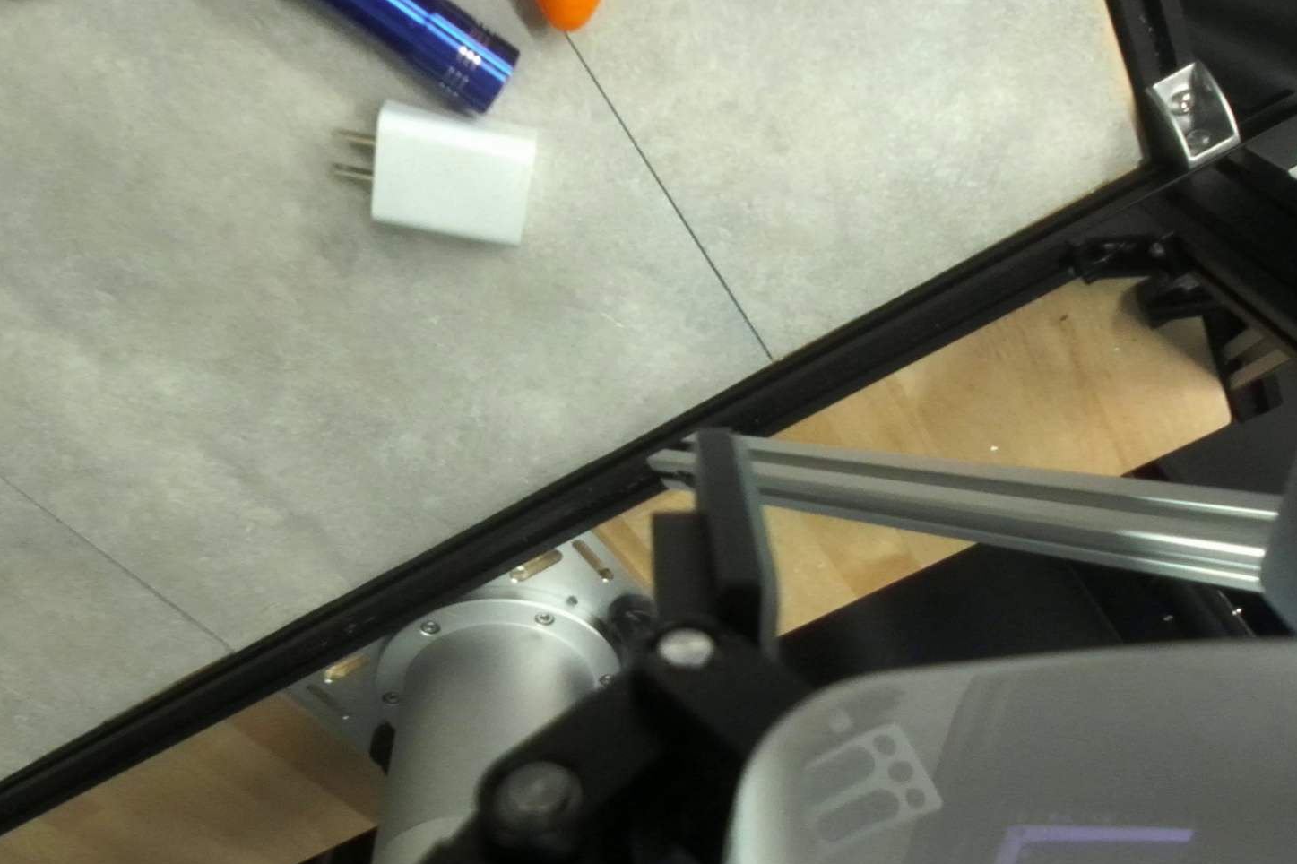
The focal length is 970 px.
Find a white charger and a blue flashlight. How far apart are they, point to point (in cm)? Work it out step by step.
White charger: at (447, 176), depth ≈ 32.5 cm
Blue flashlight: at (441, 21), depth ≈ 30.4 cm
Offset in the image plane ≈ 4.3 cm
Depth offset = 32.5 − 30.4 = 2.1 cm
Straight-line distance = √(offset in the image plane² + depth offset²) = √(4.3² + 2.1²) = 4.8 cm
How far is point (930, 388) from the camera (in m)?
0.42
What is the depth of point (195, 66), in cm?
32.3
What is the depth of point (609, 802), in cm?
9.6
